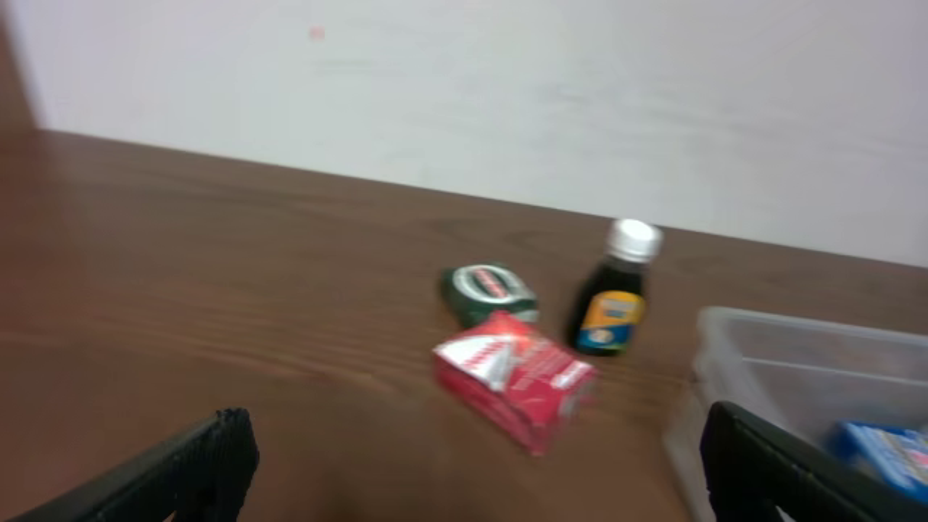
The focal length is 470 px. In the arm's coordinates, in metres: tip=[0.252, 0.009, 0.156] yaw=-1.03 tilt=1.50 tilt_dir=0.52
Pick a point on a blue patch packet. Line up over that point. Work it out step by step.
Blue patch packet: pixel (885, 450)
Spot straight below the gripper: below the picture
Offset right in the picture ≈ 0.289 m
Offset up in the picture ≈ 0.128 m
Picture right, in the arm's axes = (cos(yaw), sin(yaw)) = (cos(-1.03), sin(-1.03)) = (0.515, -0.857)
Picture up, in the arm's axes = (-sin(yaw), cos(yaw)) = (0.857, 0.515)
Move = offset right × picture right + offset up × picture up = 0.289 × (0.515, -0.857) + 0.128 × (0.857, 0.515) = (0.259, -0.182) m
New position = tip + move = (0.252, 0.009) + (0.259, -0.182) = (0.511, -0.173) m
Distance to move = √(0.259² + (-0.182)²) = 0.317 m
Lined up to begin with (within 0.02 m)? 0.317 ≥ 0.02, so no
